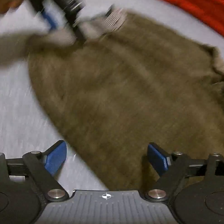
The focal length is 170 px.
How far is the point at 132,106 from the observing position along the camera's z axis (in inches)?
7.88

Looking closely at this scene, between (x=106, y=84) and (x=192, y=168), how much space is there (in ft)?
0.50

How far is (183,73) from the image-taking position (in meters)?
0.27

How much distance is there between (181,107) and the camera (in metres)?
0.22

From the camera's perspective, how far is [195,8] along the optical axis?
2.155 ft

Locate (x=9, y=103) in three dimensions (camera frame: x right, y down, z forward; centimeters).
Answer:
(-11.3, -0.9, 16.6)

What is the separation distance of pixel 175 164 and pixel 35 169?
7.1 centimetres

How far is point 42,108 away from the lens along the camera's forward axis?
173mm

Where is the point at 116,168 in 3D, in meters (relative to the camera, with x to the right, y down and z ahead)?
(0.004, 0.052, 0.152)

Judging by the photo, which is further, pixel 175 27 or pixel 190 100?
pixel 175 27

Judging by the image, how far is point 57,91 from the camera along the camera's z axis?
0.614 ft

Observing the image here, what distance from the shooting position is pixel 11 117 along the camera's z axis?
15.7 centimetres

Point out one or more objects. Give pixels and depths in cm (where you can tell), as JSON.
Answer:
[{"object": "red garment", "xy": [210, 4], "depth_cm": 58.2}, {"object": "waistband", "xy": [110, 19]}, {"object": "pants", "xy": [131, 92], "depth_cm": 21.3}]

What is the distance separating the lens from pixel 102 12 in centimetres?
40.3

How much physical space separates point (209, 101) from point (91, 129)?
0.660ft

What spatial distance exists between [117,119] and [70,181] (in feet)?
0.27

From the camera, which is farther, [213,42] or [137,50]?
[213,42]

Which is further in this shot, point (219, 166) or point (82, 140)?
point (82, 140)
